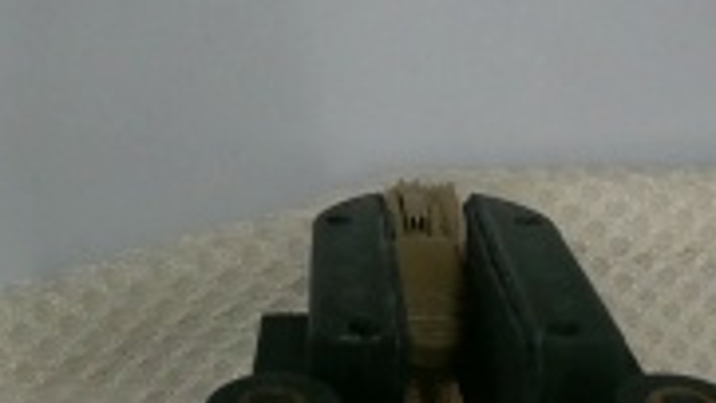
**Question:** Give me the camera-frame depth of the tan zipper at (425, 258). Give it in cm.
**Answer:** 9.6 centimetres

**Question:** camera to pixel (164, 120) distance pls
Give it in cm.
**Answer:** 13.5 centimetres

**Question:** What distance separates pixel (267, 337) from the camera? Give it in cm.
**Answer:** 8.6 centimetres

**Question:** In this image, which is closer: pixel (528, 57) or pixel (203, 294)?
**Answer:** pixel (203, 294)

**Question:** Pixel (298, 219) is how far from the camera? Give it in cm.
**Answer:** 12.1 centimetres

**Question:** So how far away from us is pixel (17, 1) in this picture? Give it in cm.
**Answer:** 13.8 centimetres

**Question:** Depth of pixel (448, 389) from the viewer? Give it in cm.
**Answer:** 9.5 centimetres

